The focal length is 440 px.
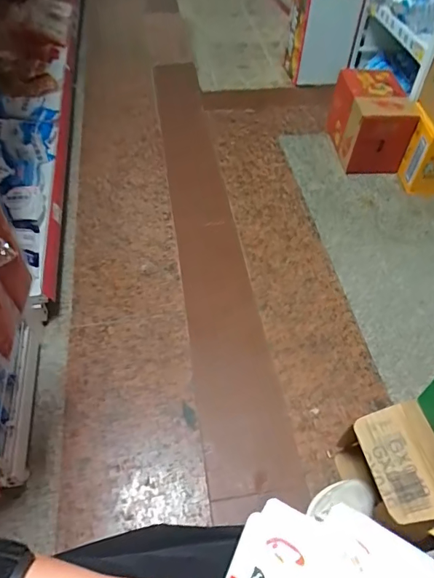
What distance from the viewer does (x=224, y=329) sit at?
1116 millimetres

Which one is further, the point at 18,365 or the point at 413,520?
the point at 18,365

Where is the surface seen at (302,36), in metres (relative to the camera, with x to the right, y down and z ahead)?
(0.350, -1.036, 1.815)

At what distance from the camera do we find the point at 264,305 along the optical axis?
3.884ft

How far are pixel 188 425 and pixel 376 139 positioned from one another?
111.2cm

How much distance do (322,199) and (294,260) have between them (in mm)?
295

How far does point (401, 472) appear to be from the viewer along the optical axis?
29.97 inches

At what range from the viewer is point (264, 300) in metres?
1.196

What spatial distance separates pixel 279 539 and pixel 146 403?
2.542 feet

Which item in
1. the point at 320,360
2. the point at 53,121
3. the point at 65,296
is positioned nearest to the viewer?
the point at 320,360

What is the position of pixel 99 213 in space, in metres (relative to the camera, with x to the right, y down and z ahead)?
(-0.366, -0.234, 1.379)

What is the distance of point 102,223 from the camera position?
133.9 cm

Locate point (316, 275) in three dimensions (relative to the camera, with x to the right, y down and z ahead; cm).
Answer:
(28.3, -3.8, 126.2)

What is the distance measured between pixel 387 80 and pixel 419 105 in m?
0.180

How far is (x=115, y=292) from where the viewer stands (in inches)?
47.19

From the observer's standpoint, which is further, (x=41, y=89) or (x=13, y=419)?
(x=41, y=89)

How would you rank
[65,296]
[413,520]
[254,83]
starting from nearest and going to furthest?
1. [413,520]
2. [65,296]
3. [254,83]

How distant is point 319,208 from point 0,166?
3.121 feet

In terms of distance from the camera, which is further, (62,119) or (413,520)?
(62,119)

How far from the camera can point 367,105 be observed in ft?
4.598

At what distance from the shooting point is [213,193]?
1339 mm

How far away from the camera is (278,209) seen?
142.3 cm

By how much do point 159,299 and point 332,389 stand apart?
50.5cm
